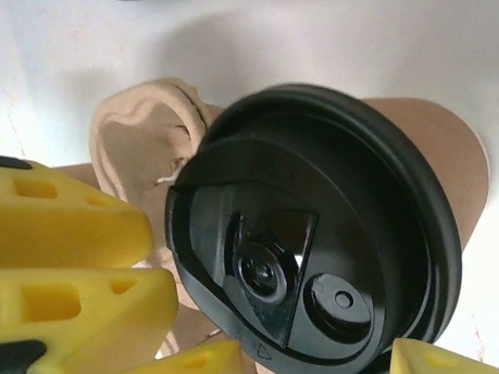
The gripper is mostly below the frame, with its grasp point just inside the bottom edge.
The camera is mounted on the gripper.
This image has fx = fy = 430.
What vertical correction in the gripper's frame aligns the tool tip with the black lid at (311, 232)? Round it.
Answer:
2 cm up
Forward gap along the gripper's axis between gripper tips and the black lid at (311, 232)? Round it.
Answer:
~2 cm
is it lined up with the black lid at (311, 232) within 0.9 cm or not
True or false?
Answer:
false
